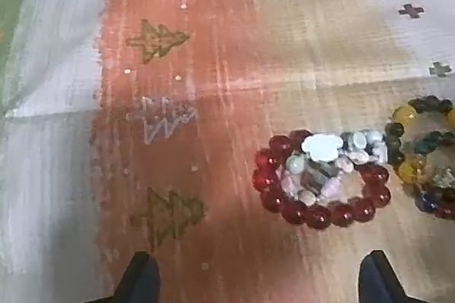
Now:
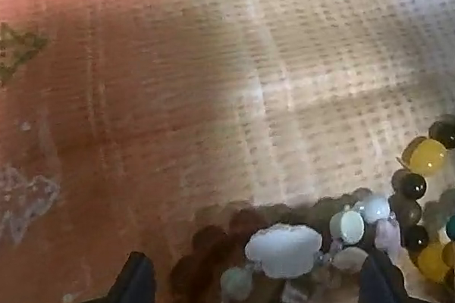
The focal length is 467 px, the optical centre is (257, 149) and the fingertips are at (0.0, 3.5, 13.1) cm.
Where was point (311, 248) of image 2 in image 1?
[337, 145]
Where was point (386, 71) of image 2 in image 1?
[385, 71]
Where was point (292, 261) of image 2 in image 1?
[326, 151]
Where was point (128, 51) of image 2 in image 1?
[239, 47]
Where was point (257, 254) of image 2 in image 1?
[308, 147]
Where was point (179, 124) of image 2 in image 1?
[267, 86]
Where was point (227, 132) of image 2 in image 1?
[293, 93]
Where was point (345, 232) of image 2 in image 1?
[356, 143]
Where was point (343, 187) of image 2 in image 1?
[356, 126]
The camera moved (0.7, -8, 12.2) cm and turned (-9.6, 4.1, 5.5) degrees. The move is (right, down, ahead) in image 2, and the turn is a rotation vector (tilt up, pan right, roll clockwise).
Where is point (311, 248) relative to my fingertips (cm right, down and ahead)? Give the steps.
In image 1: (337, 145)
Lens distortion: small
Corrected for the turn = (337, 145) rotated by (9.6, -4.1, -5.5) degrees = (299, 60)
Parallax in y = 60 − 248 = -188 px
Pixels from centre = 60 − 149 = -89 px
Depth = (focal length × move down − pixels from centre × move ahead) ÷ parallax = (467 × (-8) − (-89) × 12.2) ÷ (-188) = (-3736 − (-1085.8)) ÷ (-188) = -2650.2 ÷ (-188) = 14.1 cm
Right of the camera = (x − centre x) × depth ÷ focal length = (311 − 257) × 14.1 ÷ 467 = 1.6 cm
Down from the camera = (y − centre y) × depth ÷ focal length = (248 − 149) × 14.1 ÷ 467 = 3.0 cm
Offset = (right, down, depth) − fingertips = (1.6, 3.0, 14.1) − (0.0, 3.5, 13.1) = (1.6, -0.5, 1.0) cm
Between the fingers? maybe
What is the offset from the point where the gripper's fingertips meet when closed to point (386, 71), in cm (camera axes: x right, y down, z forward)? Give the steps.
In image 1: (385, 71)
Lens distortion: small
Corrected for the turn = (385, 71) rotated by (9.6, -4.1, -5.5) degrees = (343, -21)
Parallax in y = -21 − 71 = -92 px
Pixels from centre = -21 − 149 = -170 px
Depth = (focal length × move down − pixels from centre × move ahead) ÷ parallax = (467 × (-8) − (-170) × 12.2) ÷ (-92) = (-3736 − (-2074)) ÷ (-92) = -1662 ÷ (-92) = 18.1 cm
Right of the camera ≈ 5.2 cm
Down from the camera ≈ -3.1 cm
Offset = (right, down, depth) − fingertips = (5.2, -3.1, 18.1) − (0.0, 3.5, 13.1) = (5.2, -6.6, 5.0) cm
Between the fingers? no
